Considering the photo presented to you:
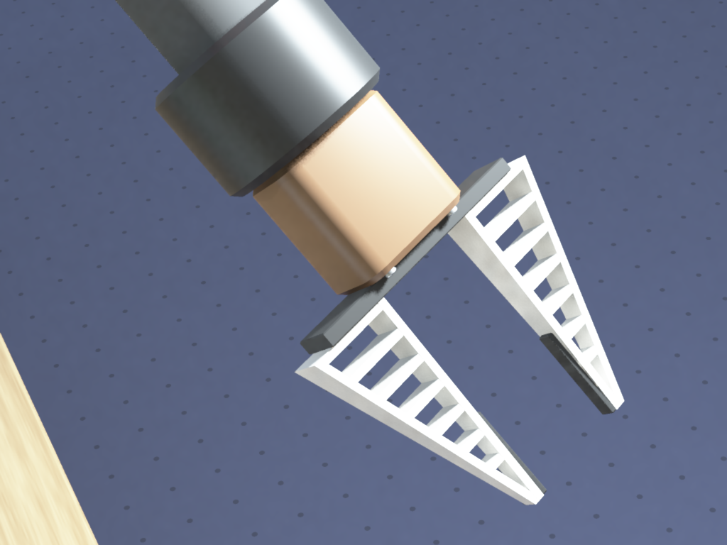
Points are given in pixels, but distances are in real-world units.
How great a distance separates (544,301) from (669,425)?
107.6cm

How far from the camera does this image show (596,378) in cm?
55.3

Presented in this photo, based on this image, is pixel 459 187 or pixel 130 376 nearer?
pixel 459 187

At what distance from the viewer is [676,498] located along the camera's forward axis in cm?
151.1

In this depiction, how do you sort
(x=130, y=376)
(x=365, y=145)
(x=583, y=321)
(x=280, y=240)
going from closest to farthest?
1. (x=365, y=145)
2. (x=583, y=321)
3. (x=130, y=376)
4. (x=280, y=240)

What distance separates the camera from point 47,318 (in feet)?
5.996

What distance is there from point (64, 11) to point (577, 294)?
2023 mm

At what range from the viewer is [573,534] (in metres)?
1.487

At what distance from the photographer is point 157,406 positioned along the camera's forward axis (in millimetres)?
1687

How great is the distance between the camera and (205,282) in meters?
1.855

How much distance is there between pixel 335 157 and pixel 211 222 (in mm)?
1456

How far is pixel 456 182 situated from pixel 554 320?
4.702ft

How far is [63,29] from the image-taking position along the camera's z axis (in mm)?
2399

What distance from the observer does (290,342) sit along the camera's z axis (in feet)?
5.750

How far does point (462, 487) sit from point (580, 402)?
178 millimetres

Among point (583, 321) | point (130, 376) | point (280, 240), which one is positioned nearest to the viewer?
point (583, 321)

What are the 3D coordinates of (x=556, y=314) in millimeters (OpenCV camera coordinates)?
(226, 49, 1749)

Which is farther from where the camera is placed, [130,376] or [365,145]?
[130,376]

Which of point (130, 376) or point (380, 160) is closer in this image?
point (380, 160)

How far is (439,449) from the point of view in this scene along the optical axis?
1.724 ft

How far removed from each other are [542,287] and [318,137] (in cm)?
131.5

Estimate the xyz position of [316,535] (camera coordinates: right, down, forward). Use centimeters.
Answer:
(-4.8, 26.7, 151.7)

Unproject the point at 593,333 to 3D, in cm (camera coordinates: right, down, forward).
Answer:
(8.5, 2.3, 55.5)
